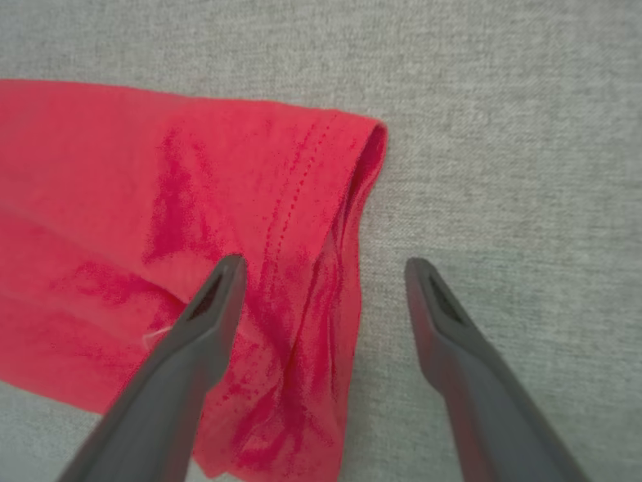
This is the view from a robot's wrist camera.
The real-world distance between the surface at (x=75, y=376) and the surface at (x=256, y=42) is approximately 15.4 cm.
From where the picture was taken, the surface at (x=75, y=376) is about 16.8 cm away.
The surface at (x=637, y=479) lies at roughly 10.9 cm from the camera.
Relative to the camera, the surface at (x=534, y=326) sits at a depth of 11.4 cm.
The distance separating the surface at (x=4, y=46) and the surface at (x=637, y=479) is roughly 28.6 cm.
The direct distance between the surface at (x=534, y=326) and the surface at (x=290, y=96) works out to 10.1 cm.
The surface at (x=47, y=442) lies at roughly 18.6 cm from the camera.
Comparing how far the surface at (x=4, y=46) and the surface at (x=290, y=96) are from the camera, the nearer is the surface at (x=290, y=96).
